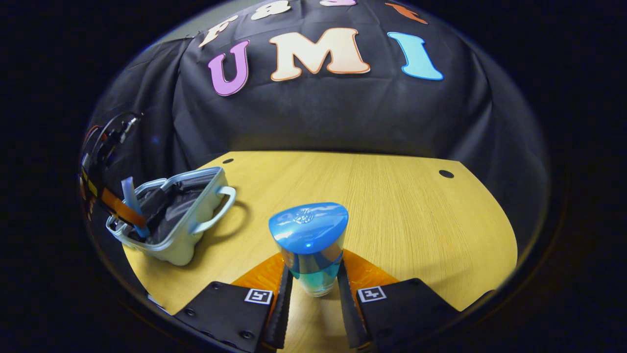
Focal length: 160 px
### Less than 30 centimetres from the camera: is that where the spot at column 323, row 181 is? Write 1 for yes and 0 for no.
0

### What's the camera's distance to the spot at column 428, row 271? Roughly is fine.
About 15 centimetres.

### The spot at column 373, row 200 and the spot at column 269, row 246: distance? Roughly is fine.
About 24 centimetres.

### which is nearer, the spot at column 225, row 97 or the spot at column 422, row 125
The spot at column 422, row 125.

